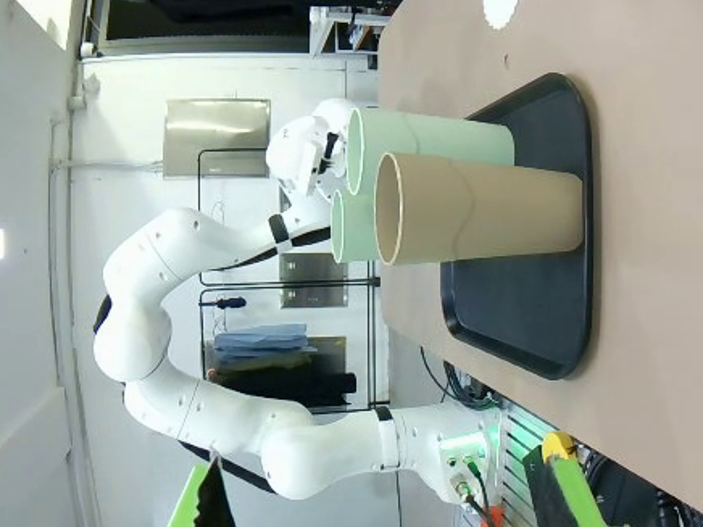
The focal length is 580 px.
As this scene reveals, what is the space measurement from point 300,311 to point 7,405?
2261 mm

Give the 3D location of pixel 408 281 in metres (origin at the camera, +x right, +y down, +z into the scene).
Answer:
(0.094, 0.029, 0.968)

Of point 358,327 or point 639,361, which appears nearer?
point 639,361

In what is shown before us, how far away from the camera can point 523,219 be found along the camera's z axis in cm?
42.5

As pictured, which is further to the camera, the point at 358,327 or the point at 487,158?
the point at 358,327

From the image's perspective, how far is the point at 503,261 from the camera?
598mm

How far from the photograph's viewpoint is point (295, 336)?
4450mm

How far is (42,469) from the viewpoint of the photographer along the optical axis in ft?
10.868

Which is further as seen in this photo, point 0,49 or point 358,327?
point 358,327

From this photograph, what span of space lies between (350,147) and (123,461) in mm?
4498

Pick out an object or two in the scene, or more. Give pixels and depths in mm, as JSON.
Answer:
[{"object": "tray", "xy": [563, 315], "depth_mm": 476}, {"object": "mint cup", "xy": [426, 136], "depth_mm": 537}, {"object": "brown cup", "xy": [482, 210], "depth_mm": 414}]

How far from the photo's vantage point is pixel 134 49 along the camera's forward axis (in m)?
4.535

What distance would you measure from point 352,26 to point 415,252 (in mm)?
3401

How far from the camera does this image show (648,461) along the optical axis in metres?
0.355

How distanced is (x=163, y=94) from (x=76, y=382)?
2.404m

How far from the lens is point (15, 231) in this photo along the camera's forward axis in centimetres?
325.3

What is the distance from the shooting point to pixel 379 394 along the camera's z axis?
455.8cm

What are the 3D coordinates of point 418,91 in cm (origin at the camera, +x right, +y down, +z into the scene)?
(10.3, -27.1, 89.1)
